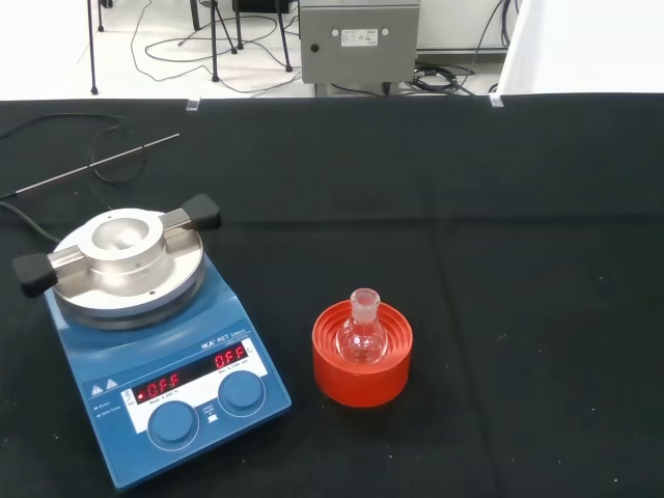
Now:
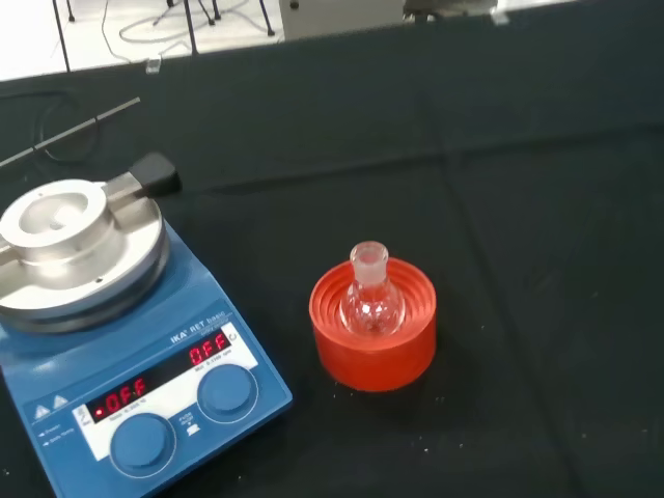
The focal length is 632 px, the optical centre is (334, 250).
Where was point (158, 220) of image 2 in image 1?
[200, 249]
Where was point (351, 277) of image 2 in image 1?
[348, 313]
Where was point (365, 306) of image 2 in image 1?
[356, 338]
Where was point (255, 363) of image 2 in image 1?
[265, 373]
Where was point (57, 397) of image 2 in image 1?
[109, 381]
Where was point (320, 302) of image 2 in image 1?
[321, 330]
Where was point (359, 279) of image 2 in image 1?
[355, 316]
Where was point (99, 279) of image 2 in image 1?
[152, 292]
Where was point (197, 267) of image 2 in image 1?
[226, 289]
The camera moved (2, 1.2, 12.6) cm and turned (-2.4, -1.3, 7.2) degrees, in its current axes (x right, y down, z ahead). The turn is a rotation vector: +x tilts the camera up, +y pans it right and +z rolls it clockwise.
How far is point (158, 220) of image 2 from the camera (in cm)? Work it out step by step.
In image 1: (200, 249)
Lens distortion: small
Corrected for the turn = (200, 249) rotated by (2.4, 1.3, -7.2) degrees = (214, 238)
Parallax in x = 214 − 158 = 56 px
Pixels from centre = 214 − 334 = -120 px
Depth = (focal length × move right − pixels from centre × move ahead) ÷ parallax = (632 × 2 − (-120) × 12.6) ÷ 56 = (1264 − (-1512)) ÷ 56 = 2776 ÷ 56 = 49.6 cm
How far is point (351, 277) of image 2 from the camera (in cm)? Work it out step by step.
In image 1: (348, 313)
Lens distortion: small
Corrected for the turn = (348, 313) rotated by (2.4, 1.3, -7.2) degrees = (368, 283)
Parallax in x = 368 − 351 = 17 px
Pixels from centre = 368 − 334 = 34 px
Depth = (focal length × move right − pixels from centre × move ahead) ÷ parallax = (632 × 2 − 34 × 12.6) ÷ 17 = (1264 − 428.4) ÷ 17 = 835.6 ÷ 17 = 49.2 cm
